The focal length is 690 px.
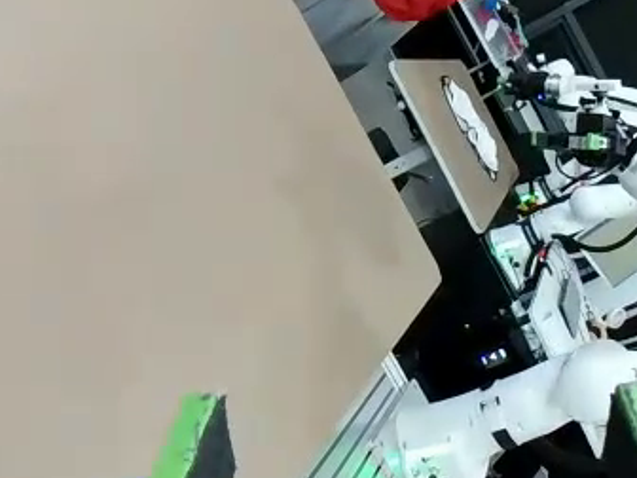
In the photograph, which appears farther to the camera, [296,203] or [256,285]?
[296,203]

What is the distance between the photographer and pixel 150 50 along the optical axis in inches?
29.42

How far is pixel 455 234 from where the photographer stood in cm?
208.0

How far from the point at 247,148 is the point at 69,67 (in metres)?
0.277

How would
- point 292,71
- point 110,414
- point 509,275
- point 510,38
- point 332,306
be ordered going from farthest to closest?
point 510,38
point 509,275
point 292,71
point 332,306
point 110,414

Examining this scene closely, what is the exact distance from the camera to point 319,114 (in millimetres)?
1074

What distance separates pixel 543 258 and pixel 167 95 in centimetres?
182.2

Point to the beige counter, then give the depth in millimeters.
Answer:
(46, 183), 538 millimeters

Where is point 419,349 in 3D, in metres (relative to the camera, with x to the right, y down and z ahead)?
(0.344, 0.385, 2.338)

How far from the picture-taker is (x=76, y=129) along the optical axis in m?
0.594

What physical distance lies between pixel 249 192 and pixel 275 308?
0.475 ft

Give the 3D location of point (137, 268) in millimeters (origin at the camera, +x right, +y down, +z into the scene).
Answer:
(-159, 26, 590)

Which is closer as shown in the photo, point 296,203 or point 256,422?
point 256,422

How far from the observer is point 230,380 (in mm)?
629

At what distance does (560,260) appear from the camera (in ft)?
8.487

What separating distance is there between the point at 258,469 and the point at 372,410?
51.7cm

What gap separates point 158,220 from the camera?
64.2 centimetres

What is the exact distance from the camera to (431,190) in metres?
2.121
